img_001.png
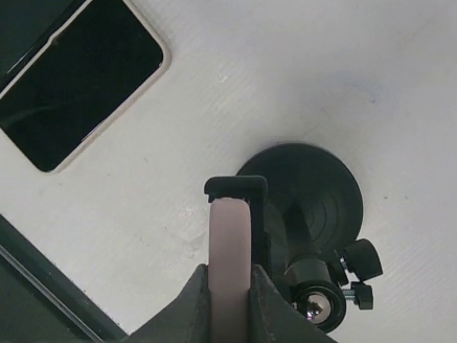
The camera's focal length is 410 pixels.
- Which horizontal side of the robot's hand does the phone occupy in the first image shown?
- left
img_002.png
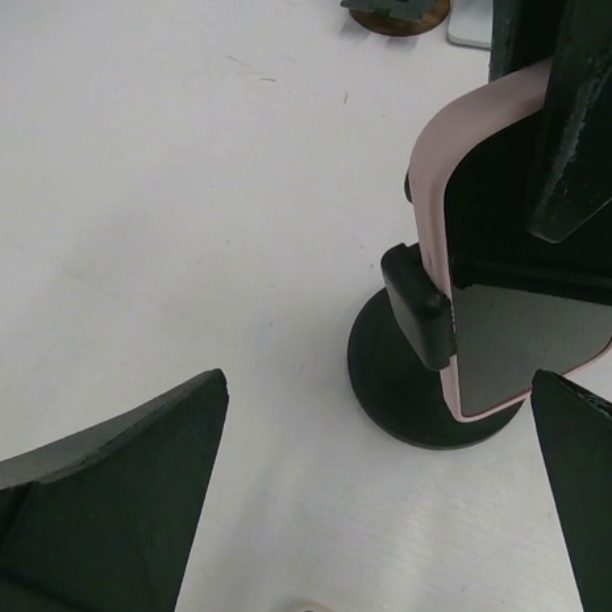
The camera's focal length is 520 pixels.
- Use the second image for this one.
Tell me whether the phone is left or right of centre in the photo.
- right
